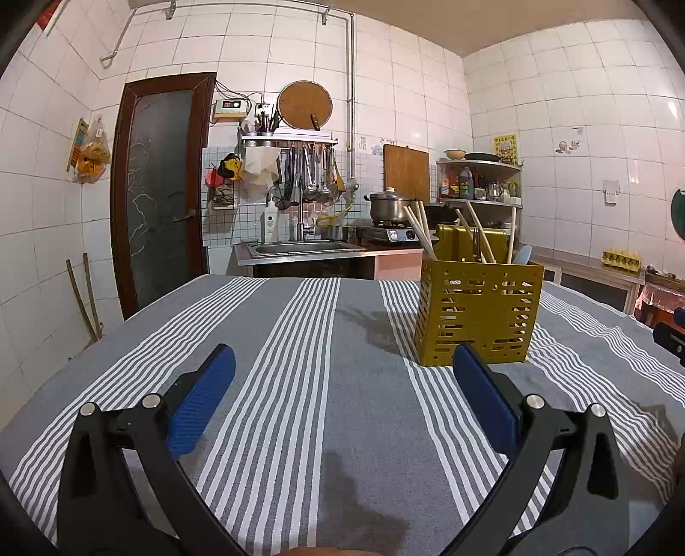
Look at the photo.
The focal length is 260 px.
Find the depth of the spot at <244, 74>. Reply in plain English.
Roughly 1.238 metres from the viewpoint.
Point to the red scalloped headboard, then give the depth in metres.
I don't see the red scalloped headboard anywhere in the frame.
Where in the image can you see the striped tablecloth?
<300, 385>
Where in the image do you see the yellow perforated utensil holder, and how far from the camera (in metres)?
<478, 312>, 0.274 metres
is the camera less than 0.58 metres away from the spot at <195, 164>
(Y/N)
N
